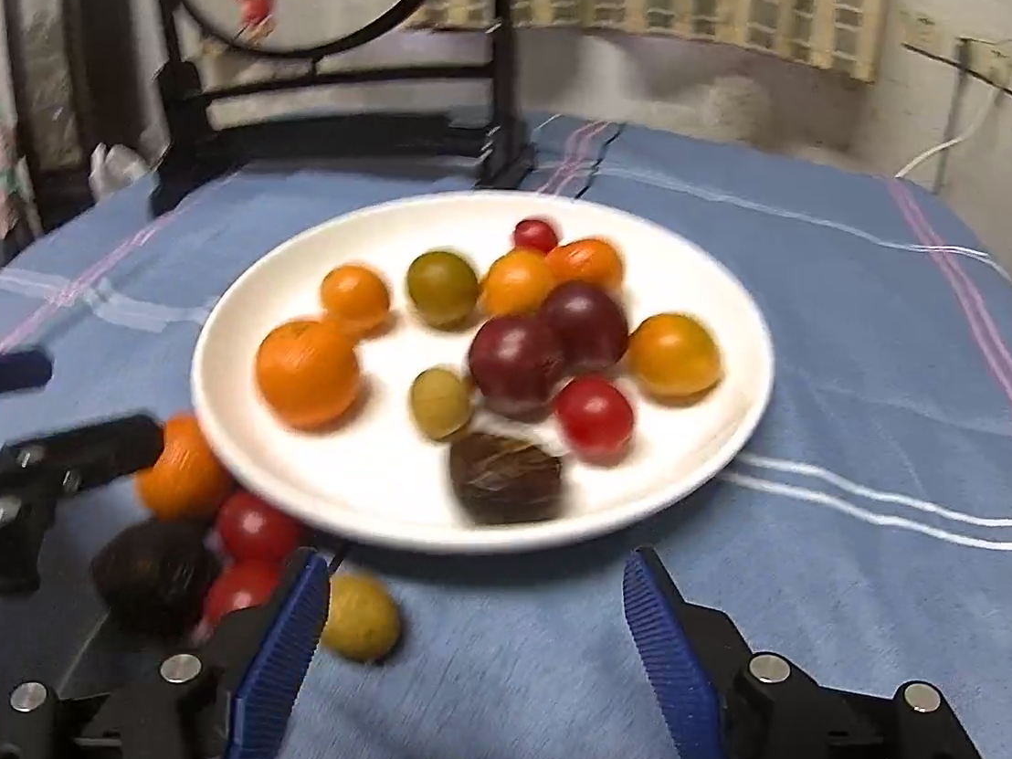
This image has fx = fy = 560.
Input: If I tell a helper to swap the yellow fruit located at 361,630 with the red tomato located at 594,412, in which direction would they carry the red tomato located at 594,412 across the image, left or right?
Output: left
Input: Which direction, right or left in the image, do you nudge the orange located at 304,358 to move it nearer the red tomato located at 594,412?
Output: right
